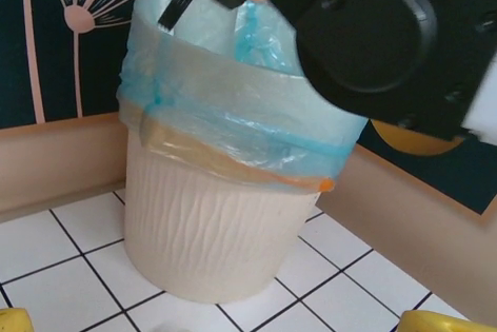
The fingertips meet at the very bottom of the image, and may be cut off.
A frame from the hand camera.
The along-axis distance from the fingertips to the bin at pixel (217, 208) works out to 277 mm.
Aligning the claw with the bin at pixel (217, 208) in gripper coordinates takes 5 mm right and 131 mm down.
